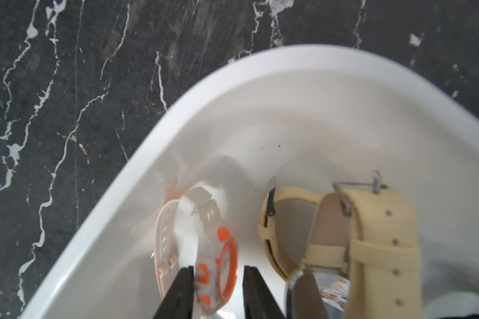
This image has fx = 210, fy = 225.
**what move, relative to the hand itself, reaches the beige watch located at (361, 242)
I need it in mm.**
right 39; up 42; back 19

